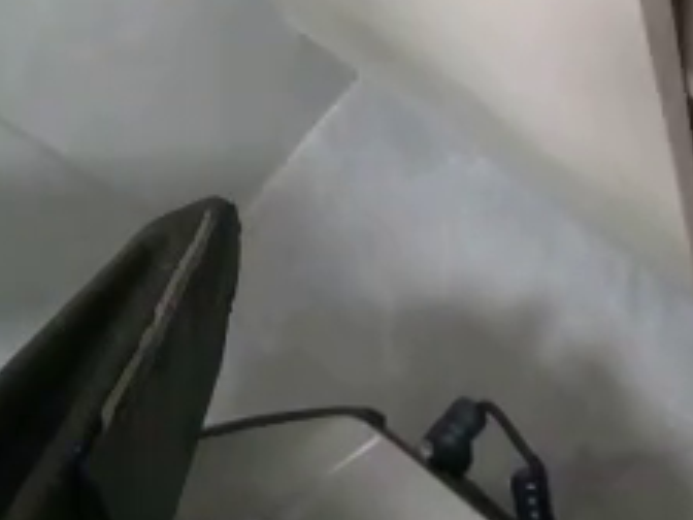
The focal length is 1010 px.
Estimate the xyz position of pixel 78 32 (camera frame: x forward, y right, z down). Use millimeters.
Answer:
(852, -203, -179)

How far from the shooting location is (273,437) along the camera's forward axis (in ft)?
2.599

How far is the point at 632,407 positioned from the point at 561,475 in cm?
7.5

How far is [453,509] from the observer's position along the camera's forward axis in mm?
713

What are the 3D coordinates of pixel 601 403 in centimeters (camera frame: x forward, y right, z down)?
(76.0, 19.7, 11.2)

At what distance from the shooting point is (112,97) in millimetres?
903

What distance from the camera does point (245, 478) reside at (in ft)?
2.578

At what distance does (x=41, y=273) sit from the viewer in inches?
39.28

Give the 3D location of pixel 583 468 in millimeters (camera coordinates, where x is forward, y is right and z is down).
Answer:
(752, 180, 160)

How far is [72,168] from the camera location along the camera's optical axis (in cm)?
94.1

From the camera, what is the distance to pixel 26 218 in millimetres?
959

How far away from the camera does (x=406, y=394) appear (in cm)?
82.7

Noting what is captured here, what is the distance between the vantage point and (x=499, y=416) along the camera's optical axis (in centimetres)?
78.3
